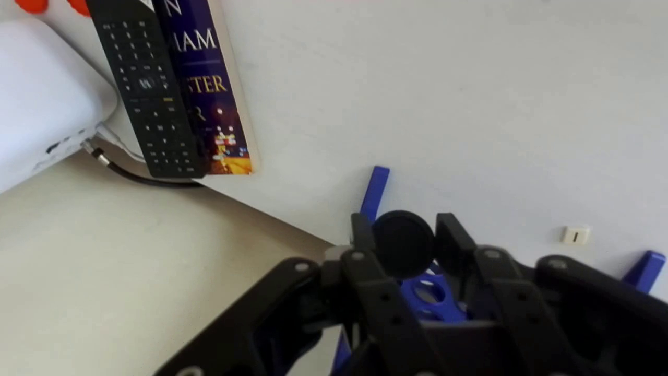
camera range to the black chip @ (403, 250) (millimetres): 170
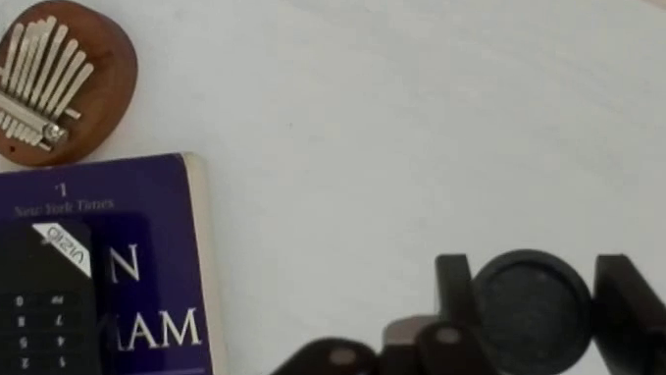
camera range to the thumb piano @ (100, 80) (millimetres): 299
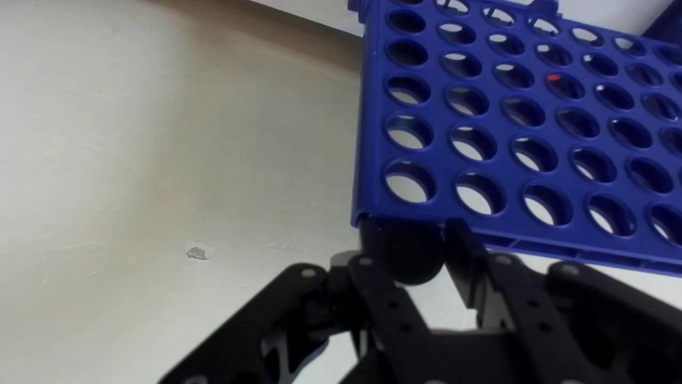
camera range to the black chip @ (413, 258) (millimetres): 168
